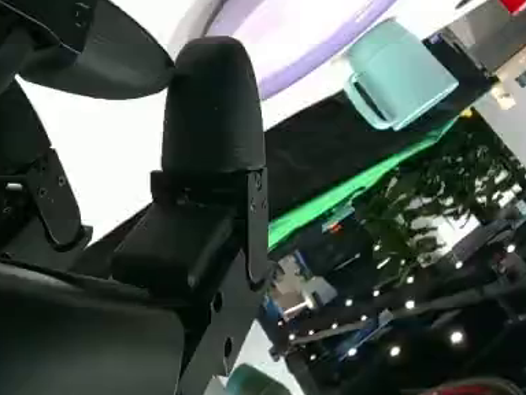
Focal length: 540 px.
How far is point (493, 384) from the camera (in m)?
3.828
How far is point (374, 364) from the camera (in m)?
4.728
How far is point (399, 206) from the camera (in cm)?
401.5
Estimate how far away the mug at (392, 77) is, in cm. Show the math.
True size ≈ 7.5 cm
Endpoints: (368, 101), (424, 47)
Size in the image = √((424 − 368)² + (101 − 47)²) = 78 px
Depth = focal length × true size ÷ size in the image = 540 × 7.5 ÷ 78 = 51.9 cm
